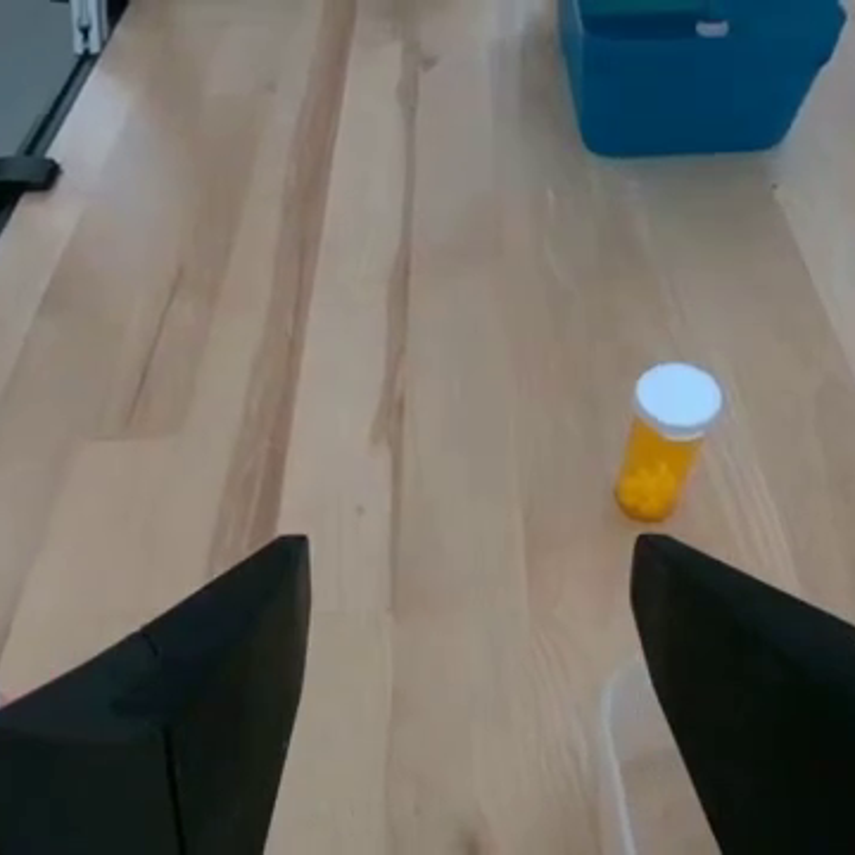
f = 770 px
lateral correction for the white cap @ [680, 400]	right
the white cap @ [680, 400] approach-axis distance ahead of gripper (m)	0.132
